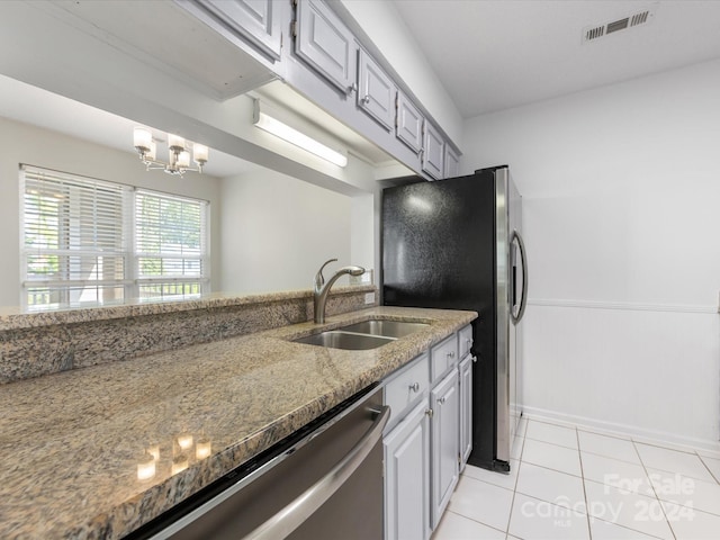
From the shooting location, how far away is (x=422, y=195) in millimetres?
2238

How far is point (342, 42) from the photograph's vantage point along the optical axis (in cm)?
126

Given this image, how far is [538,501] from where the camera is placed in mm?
1706

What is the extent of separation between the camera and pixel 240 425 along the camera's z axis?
57 centimetres

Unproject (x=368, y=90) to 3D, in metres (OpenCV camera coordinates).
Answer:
(0.04, -0.77, 1.43)

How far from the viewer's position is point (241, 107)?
1266 millimetres

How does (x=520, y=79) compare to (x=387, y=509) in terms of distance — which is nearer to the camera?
(x=387, y=509)

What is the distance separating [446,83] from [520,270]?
4.66ft

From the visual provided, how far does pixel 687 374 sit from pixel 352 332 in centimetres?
228

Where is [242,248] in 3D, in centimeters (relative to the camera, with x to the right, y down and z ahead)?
(-164, -31, 464)

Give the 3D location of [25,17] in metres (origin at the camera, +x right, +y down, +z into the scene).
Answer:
(-0.78, -0.59, 0.78)

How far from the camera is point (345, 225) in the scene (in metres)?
3.52

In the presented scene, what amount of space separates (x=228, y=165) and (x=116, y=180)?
1.23m

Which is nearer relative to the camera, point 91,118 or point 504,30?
point 504,30

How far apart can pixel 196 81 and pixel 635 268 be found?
2835 millimetres

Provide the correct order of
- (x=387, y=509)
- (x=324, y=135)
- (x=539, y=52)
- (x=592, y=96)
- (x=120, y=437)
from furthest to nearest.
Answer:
1. (x=592, y=96)
2. (x=539, y=52)
3. (x=324, y=135)
4. (x=387, y=509)
5. (x=120, y=437)

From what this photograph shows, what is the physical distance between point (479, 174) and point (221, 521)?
2.02 meters

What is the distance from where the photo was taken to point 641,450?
2178mm

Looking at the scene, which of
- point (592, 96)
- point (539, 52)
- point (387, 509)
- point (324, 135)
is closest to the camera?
point (387, 509)

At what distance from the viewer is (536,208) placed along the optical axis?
8.70 feet

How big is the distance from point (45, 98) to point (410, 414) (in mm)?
3517

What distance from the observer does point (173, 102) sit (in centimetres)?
104

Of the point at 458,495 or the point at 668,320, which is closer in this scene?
the point at 458,495
